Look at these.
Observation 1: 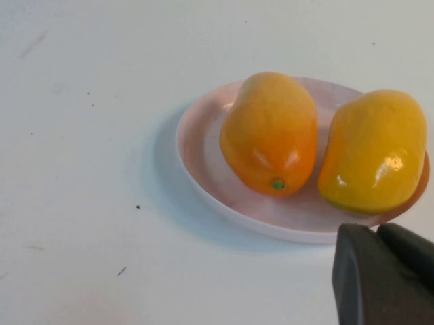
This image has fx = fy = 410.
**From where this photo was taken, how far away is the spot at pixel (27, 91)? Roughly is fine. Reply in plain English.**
Approximately 0.39 m.

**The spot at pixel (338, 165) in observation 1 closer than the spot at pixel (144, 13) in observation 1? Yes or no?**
yes

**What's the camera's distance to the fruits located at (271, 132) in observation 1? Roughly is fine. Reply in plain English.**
I'd estimate 0.26 m.

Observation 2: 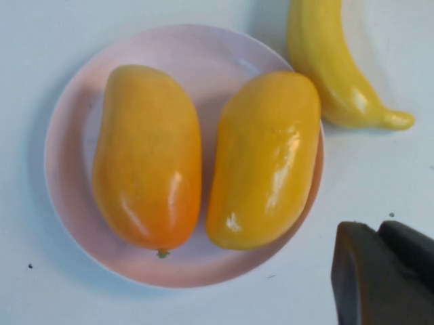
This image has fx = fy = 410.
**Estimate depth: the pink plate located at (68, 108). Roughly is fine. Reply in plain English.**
The pink plate located at (68, 108) sits about 0.29 m away.

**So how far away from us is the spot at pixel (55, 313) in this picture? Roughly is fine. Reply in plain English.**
0.27 m or so.

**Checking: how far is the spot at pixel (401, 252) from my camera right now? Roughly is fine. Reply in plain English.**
That's 0.09 m.

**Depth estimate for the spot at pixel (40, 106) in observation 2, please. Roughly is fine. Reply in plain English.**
It's about 0.31 m away.

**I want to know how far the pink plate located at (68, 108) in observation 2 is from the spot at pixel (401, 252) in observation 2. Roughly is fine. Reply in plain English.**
~0.26 m

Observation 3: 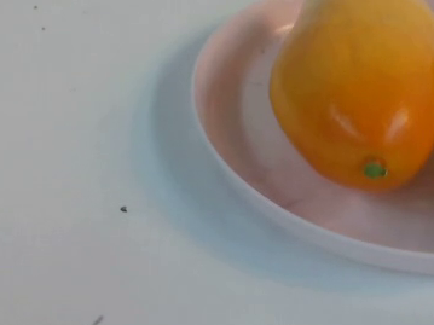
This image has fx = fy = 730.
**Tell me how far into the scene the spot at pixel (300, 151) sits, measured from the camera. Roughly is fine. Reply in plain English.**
Maybe 0.27 m.

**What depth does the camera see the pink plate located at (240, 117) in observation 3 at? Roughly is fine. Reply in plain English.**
Approximately 0.32 m.

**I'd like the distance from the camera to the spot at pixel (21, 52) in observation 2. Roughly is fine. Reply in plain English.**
About 0.32 m.

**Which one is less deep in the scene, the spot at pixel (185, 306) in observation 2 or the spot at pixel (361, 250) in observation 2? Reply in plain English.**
Pretty sure it's the spot at pixel (361, 250) in observation 2.

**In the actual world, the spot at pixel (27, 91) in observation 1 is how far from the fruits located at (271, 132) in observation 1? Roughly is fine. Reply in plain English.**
Best guess: 0.25 m.

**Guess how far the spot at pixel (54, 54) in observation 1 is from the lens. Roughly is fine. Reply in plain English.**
Somewhere near 0.44 m.

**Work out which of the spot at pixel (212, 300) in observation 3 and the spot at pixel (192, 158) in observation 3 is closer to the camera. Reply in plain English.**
The spot at pixel (212, 300) in observation 3.

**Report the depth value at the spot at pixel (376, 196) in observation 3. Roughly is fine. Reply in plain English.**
Depth: 0.29 m.

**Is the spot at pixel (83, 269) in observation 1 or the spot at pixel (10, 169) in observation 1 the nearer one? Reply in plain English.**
Closer: the spot at pixel (83, 269) in observation 1

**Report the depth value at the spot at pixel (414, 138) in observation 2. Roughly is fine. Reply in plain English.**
Maybe 0.30 m.

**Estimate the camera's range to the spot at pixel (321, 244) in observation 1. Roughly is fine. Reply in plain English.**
0.27 m from the camera.

